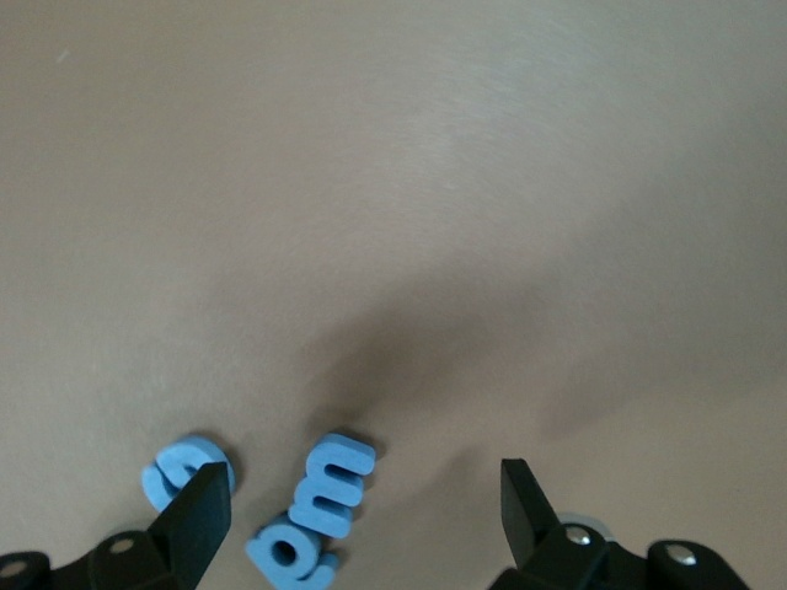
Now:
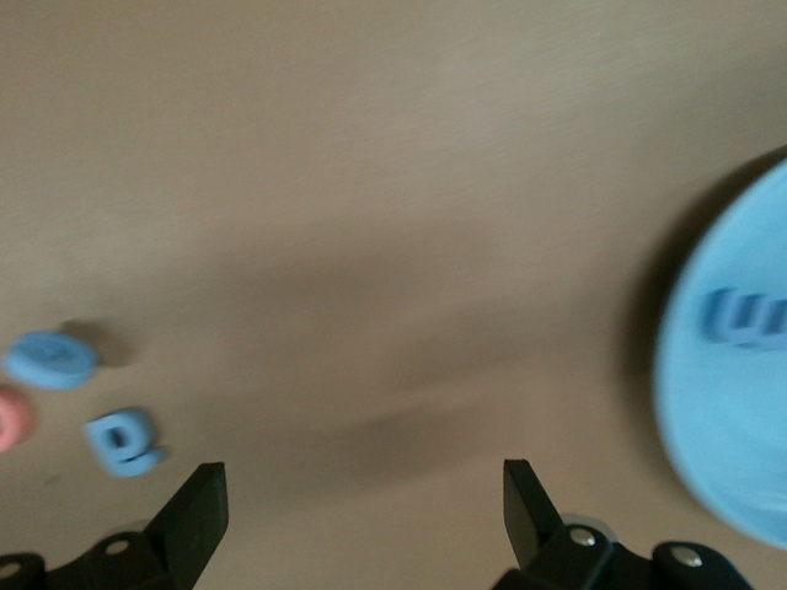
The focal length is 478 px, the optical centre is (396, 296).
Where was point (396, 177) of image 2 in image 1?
[523, 132]
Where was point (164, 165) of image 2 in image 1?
[250, 211]
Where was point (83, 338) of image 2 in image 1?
[211, 444]
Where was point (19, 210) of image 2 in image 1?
[107, 318]
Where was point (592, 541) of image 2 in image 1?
on the gripper
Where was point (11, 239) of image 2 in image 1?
[107, 353]
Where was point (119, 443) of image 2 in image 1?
[287, 558]
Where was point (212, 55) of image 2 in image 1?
[270, 68]
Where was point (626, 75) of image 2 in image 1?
out of view
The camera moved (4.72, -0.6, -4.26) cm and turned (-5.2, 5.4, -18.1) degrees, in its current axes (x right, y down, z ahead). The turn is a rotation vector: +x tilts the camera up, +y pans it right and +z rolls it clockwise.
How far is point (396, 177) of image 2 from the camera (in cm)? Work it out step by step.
Match in image 1: (523, 132)
Lens distortion: small
Corrected for the turn = (523, 132) rotated by (5.2, -5.4, 18.1) degrees = (531, 129)
Disparity in x = 531 - 396 = 135 px
Pixels from centre = 531 - 396 = 135 px
Depth = (focal length * move right - pixels from centre * move ahead) / disparity = (478 * 4.72 - 135 * (-4.26)) / 135 = (2256.16 - (-575.1)) / 135 = 2831.26 / 135 = 21.0 cm
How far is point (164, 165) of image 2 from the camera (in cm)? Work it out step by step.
Match in image 1: (250, 211)
Lens distortion: small
Corrected for the turn = (250, 211) rotated by (5.2, -5.4, 18.1) degrees = (239, 111)
Disparity in x = 239 - 164 = 75 px
Pixels from centre = 239 - 396 = -157 px
Depth = (focal length * move right - pixels from centre * move ahead) / disparity = (478 * 4.72 - (-157) * (-4.26)) / 75 = (2256.16 - 668.82) / 75 = 1587.34 / 75 = 21.2 cm
